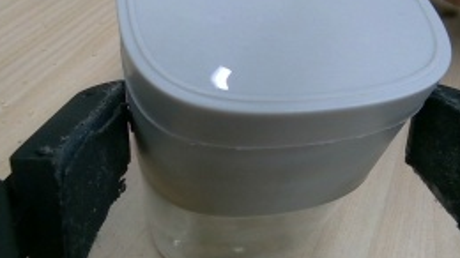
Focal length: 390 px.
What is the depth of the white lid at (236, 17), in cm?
8.0
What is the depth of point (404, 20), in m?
0.080
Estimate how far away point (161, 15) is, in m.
0.074
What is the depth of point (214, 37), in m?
0.071
